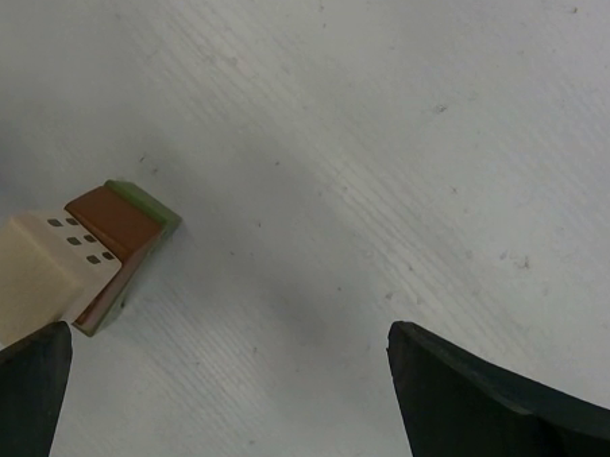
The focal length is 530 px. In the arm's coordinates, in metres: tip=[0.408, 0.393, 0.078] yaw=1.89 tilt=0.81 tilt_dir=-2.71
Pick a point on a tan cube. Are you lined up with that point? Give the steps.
Tan cube: pixel (39, 272)
Going straight down, the gripper lands at: (257, 284)
Error right in the image ≈ -0.053 m
Error up in the image ≈ 0.013 m
Image right, in the arm's axes = (cos(yaw), sin(yaw)) = (cos(1.89), sin(1.89)) = (-0.314, 0.949)
Image up, in the arm's axes = (-sin(yaw), cos(yaw)) = (-0.949, -0.314)
Move = error right × image right + error up × image up = -0.053 × (-0.314, 0.949) + 0.013 × (-0.949, -0.314) = (0.004, -0.054) m
Target = tip + move = (0.408, 0.393) + (0.004, -0.054) = (0.412, 0.339) m
Length of the move = √(0.004² + (-0.054)²) = 0.054 m
Lined up (within 0.02 m)? 0.054 ≥ 0.02, so no
